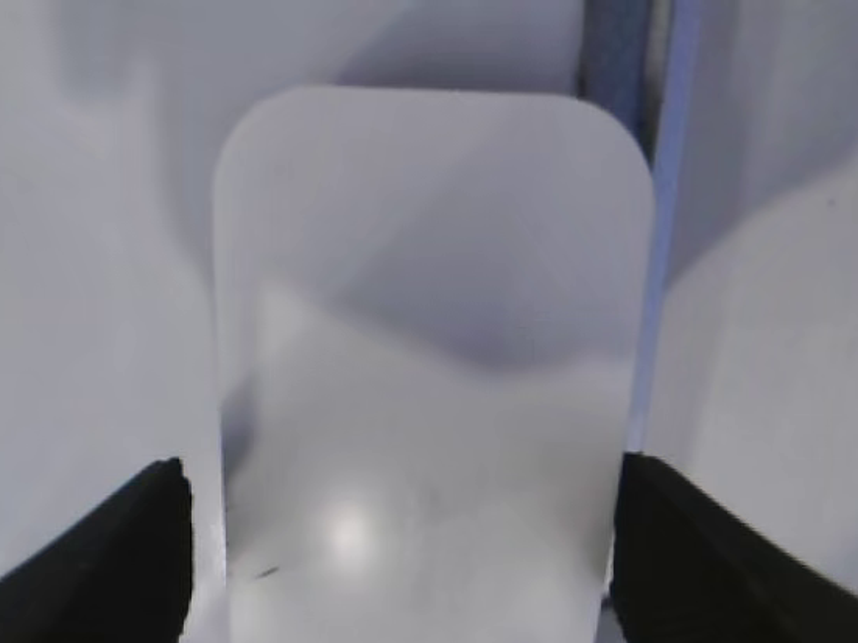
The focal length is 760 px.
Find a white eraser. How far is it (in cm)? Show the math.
Location: (429, 360)
Edges: (225, 417), (626, 417)
Apparent size = 626 − 225 = 401 px
True size ≈ 5.9 cm
Depth = focal length × true size ÷ apparent size = 760 × 5.9 ÷ 401 = 11.2 cm
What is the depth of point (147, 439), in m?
0.153
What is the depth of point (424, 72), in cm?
12.7
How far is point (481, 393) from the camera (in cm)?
11.2
